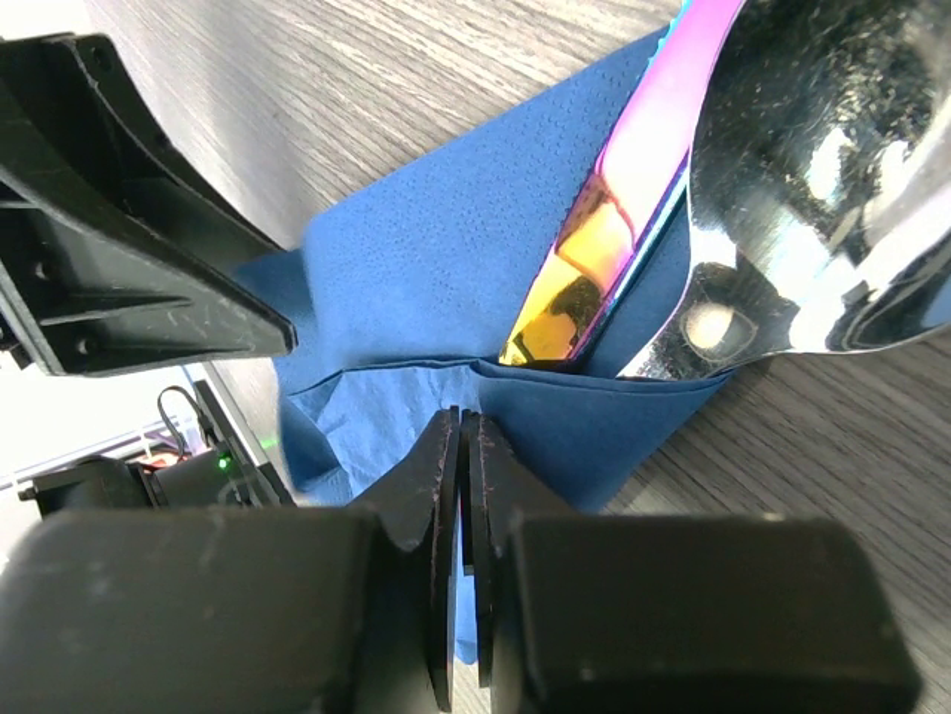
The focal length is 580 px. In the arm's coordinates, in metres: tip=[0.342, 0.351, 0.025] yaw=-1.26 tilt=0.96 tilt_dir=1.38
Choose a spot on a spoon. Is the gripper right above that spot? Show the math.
Spoon: pixel (820, 170)
Going straight down, the gripper lands at: (468, 425)
Error right in the image ≈ 0.069 m
Error up in the image ≈ 0.072 m
Image right, in the arm's axes = (cos(yaw), sin(yaw)) = (cos(-1.26), sin(-1.26)) = (0.306, -0.952)
Image up, in the arm's axes = (-sin(yaw), cos(yaw)) = (0.952, 0.306)
Move = error right · image right + error up · image up = 0.069 · (0.306, -0.952) + 0.072 · (0.952, 0.306) = (0.090, -0.044) m
Goal = tip + move = (0.342, 0.351) + (0.090, -0.044) = (0.432, 0.307) m
Length of the move = √(0.090² + (-0.044)²) = 0.100 m
Lined up (within 0.02 m)? 0.100 ≥ 0.02, so no
